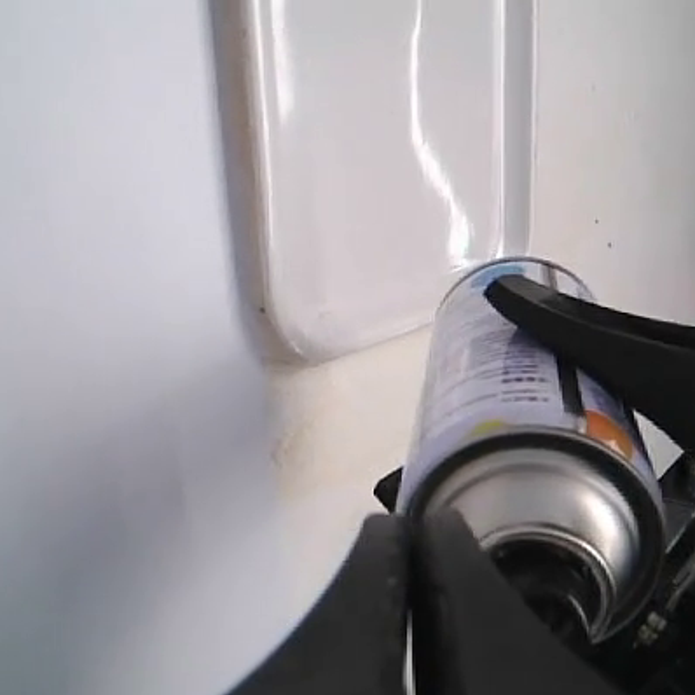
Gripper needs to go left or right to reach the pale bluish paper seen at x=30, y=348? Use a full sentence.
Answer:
The pale bluish paper seen at x=30, y=348 is positioned to the gripper's left.
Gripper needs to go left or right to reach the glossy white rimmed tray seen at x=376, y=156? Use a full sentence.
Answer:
The glossy white rimmed tray seen at x=376, y=156 is positioned to the gripper's left.
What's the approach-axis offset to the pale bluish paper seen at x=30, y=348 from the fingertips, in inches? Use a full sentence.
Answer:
Projected onto the approach axis, the distance from the fingertips to the pale bluish paper seen at x=30, y=348 comes to 4.7 inches.
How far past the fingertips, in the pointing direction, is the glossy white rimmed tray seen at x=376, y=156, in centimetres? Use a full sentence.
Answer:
Looking down the gripper's axis, the fingertips are behind the glossy white rimmed tray seen at x=376, y=156 by 24.8 centimetres.
